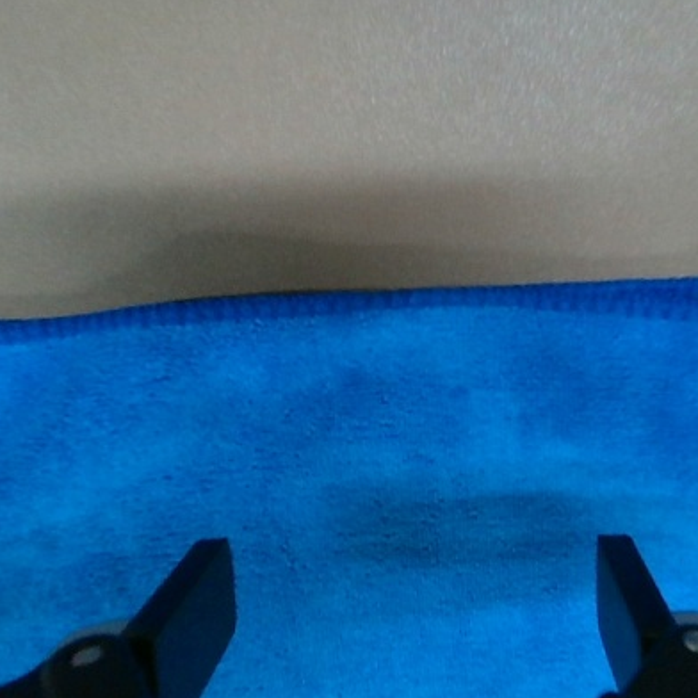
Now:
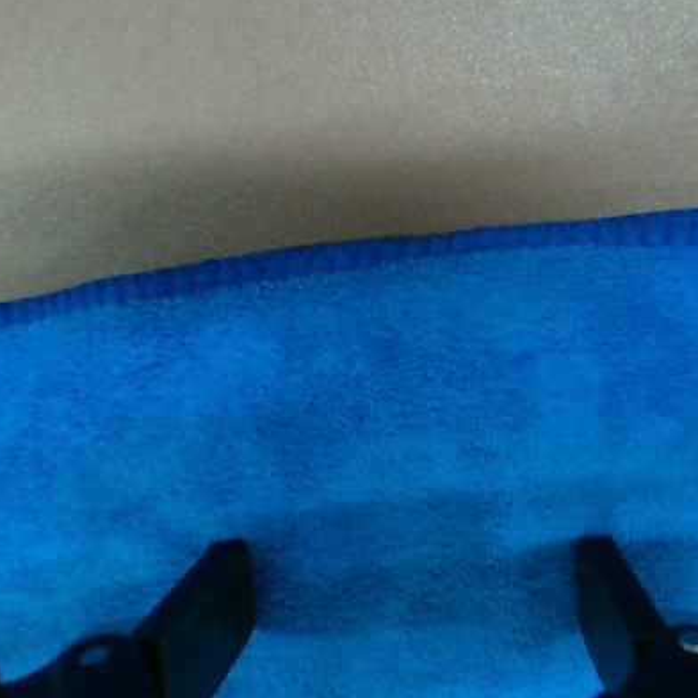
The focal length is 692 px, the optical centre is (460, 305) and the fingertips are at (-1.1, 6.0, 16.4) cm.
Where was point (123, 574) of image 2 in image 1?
[114, 544]
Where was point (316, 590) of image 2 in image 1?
[279, 562]
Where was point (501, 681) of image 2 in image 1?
[428, 643]
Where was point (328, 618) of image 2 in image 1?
[287, 588]
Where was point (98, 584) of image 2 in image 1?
[93, 552]
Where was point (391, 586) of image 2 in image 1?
[341, 566]
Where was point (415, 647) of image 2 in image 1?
[358, 619]
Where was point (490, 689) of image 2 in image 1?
[419, 651]
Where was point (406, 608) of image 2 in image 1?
[352, 585]
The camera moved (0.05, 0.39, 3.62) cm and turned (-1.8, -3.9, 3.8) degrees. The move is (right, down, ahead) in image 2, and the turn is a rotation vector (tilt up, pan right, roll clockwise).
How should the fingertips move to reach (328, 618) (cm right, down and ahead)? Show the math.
Match in image 1: (287, 588)
Lens distortion: small
Corrected for the turn = (287, 588) rotated by (1.8, 3.9, -3.8) degrees = (356, 568)
Parallax in y = 568 − 618 = -50 px
Pixels from centre = 568 − 305 = 263 px
Depth = (focal length × move down − pixels from centre × move ahead) ÷ parallax = (692 × 0.39 − 263 × 3.62) ÷ (-50) = (269.88 − 952.06) ÷ (-50) = -682.18 ÷ (-50) = 13.6 cm
Right of the camera = (x − centre x) × depth ÷ focal length = (328 − 460) × 13.6 ÷ 692 = -2.6 cm
Down from the camera = (y − centre y) × depth ÷ focal length = (618 − 305) × 13.6 ÷ 692 = 6.2 cm
From the fingertips = (right, down, depth) − fingertips = (-2.6, 6.2, 13.6) − (-1.1, 6.0, 16.4) = (-1.5, 0.2, -2.8) cm
Would the fingertips close on that exact spot? maybe
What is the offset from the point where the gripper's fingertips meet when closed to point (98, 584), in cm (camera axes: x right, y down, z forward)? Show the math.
Match in image 1: (93, 552)
Lens distortion: small
Corrected for the turn = (93, 552) rotated by (1.8, 3.9, -3.8) degrees = (170, 542)
Parallax in x = 170 − 98 = 72 px
Pixels from centre = 170 − 460 = -290 px
Depth = (focal length × move right − pixels from centre × move ahead) ÷ parallax = (692 × 0.05 − (-290) × 3.62) ÷ 72 = (34.6 − (-1049.8)) ÷ 72 = 1084.4 ÷ 72 = 15.1 cm
Right of the camera = (x − centre x) × depth ÷ focal length = (98 − 460) × 15.1 ÷ 692 = -7.9 cm
Down from the camera = (y − centre y) × depth ÷ focal length = (584 − 305) × 15.1 ÷ 692 = 6.1 cm
From the fingertips = (right, down, depth) − fingertips = (-7.9, 6.1, 15.1) − (-1.1, 6.0, 16.4) = (-6.8, 0.1, -1.3) cm
Would the fingertips close on that exact spot? no
